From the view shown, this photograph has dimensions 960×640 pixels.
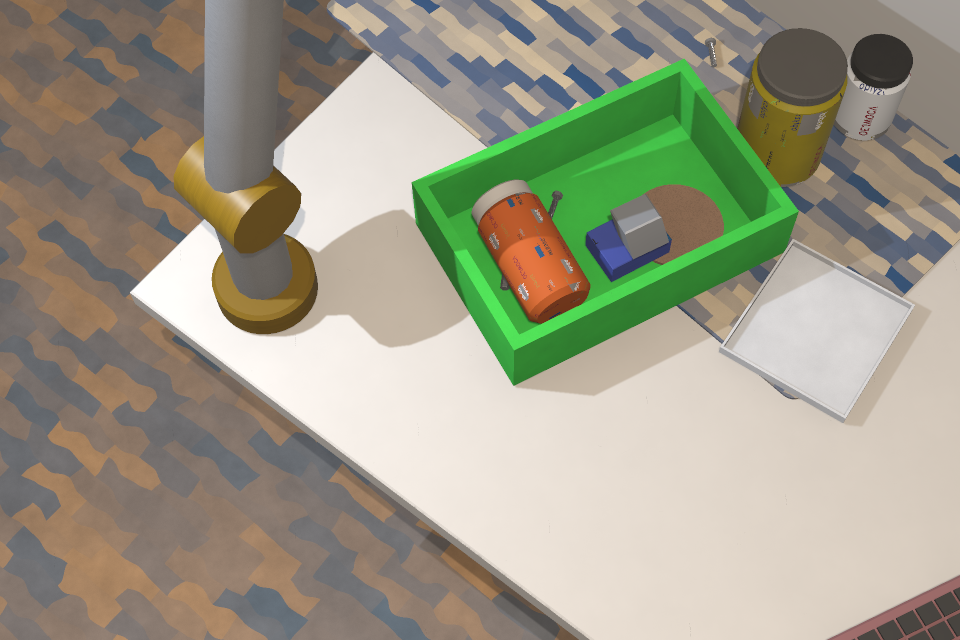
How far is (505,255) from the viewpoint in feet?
4.379

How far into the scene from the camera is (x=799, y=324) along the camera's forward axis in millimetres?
1360

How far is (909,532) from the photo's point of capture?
1271 millimetres

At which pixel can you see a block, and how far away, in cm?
[639,226], 132.2 cm

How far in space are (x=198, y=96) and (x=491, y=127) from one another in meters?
1.287

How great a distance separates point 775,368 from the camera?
1.340 meters

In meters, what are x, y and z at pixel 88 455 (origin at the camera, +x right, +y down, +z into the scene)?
(-0.626, 0.217, 2.308)

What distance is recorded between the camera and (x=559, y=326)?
1282 mm

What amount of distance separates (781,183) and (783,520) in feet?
1.130

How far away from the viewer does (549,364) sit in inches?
52.70

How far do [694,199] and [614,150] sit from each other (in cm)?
9.7

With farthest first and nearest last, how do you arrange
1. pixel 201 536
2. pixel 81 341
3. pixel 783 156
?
pixel 81 341 > pixel 201 536 > pixel 783 156

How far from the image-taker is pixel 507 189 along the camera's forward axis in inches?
53.06

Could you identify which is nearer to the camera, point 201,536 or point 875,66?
point 875,66

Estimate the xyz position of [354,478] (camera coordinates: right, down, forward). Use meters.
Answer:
(-0.198, 0.251, 2.283)

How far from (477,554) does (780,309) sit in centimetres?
37.2

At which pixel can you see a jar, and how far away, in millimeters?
[530, 251], 1322 millimeters

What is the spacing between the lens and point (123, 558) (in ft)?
7.311

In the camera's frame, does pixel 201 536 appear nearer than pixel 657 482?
No
